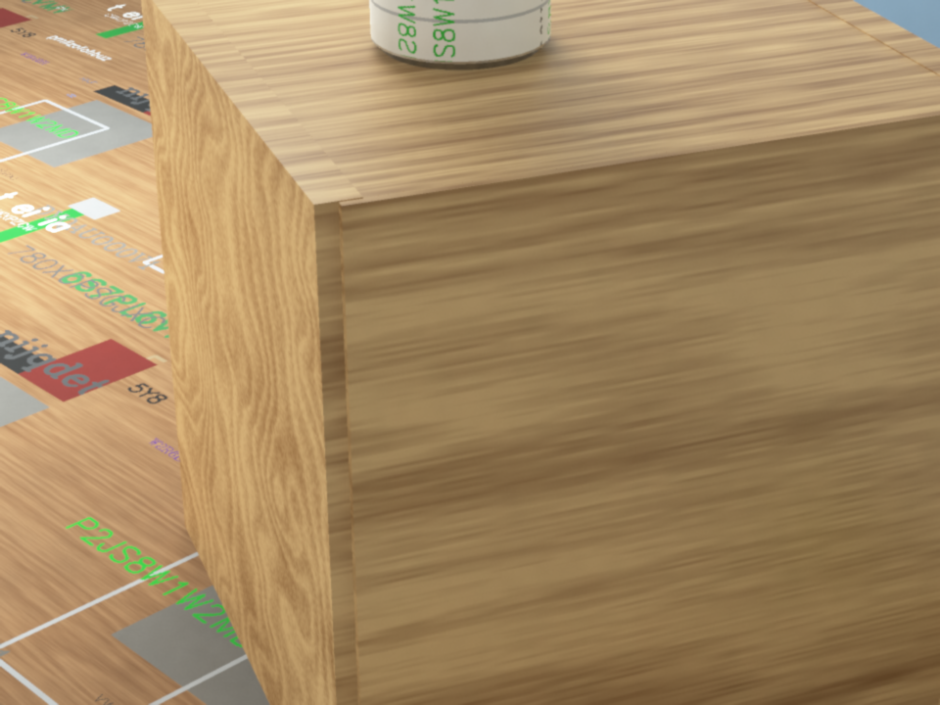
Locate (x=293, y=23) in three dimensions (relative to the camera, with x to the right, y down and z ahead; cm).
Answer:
(-7.5, -14.0, 86.5)

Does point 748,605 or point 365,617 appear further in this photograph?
point 748,605

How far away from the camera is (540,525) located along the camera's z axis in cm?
77.9

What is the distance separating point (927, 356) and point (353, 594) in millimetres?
248

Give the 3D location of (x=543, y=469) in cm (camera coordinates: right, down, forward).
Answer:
(2.8, 4.4, 76.8)

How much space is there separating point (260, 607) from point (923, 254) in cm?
32.4

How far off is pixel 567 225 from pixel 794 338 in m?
0.12

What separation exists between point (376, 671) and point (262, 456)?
0.356 ft

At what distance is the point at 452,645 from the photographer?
31.08 inches

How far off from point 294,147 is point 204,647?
30.7cm

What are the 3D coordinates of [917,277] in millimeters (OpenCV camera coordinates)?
(175, -29, 793)

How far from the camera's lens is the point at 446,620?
783 mm

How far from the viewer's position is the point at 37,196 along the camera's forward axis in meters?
1.43

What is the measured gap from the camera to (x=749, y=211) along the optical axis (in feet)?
2.46

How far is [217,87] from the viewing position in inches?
31.47

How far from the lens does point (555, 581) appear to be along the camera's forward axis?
2.604ft

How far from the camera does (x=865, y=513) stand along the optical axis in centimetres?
83.7

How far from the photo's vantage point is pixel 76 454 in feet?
3.65

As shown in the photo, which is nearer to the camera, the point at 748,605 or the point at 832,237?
the point at 832,237

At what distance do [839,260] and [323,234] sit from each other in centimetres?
20.7

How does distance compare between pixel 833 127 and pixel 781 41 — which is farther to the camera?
pixel 781 41
